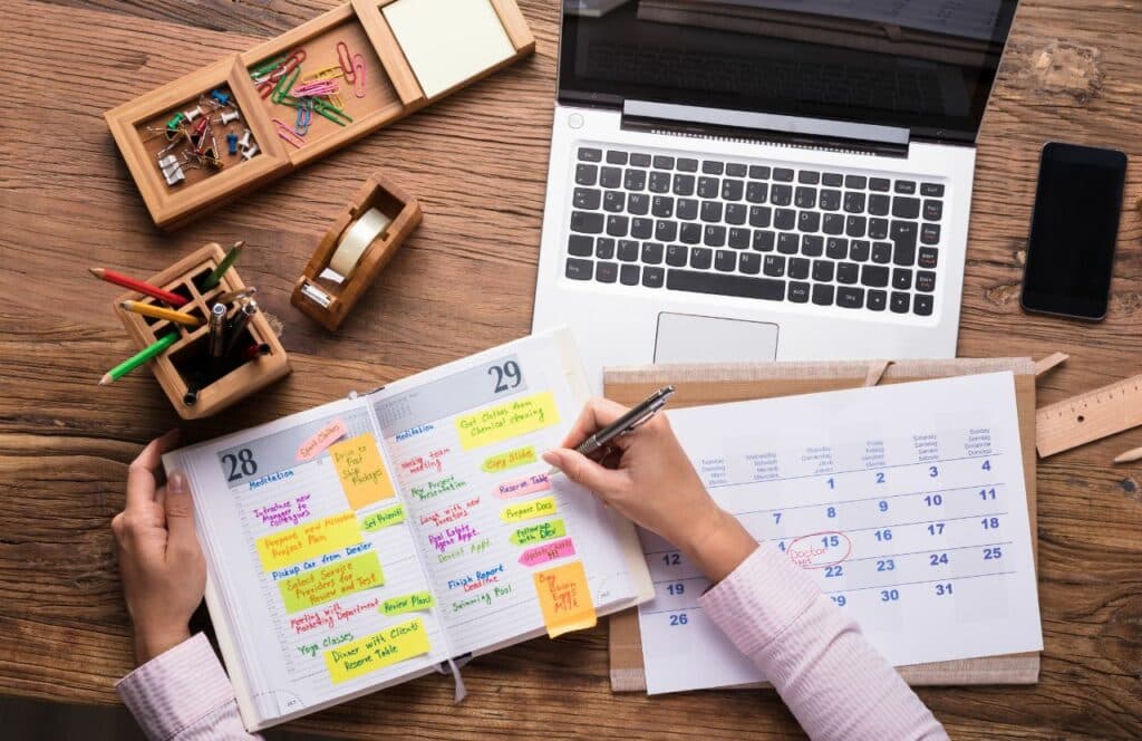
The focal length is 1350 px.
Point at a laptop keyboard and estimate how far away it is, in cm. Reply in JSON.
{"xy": [753, 232], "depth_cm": 103.7}
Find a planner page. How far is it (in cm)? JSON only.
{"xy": [861, 520], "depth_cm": 101.7}
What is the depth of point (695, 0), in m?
1.000
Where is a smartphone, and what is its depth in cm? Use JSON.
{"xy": [1075, 231], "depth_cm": 105.0}
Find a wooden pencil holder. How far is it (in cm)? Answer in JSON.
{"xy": [196, 339], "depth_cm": 94.5}
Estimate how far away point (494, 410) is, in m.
1.011
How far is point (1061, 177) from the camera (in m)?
1.053
